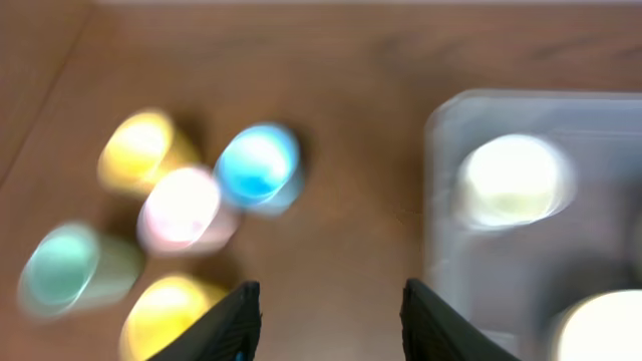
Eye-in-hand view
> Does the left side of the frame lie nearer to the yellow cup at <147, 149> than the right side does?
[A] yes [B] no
A
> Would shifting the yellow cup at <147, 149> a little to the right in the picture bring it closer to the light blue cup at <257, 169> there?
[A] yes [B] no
A
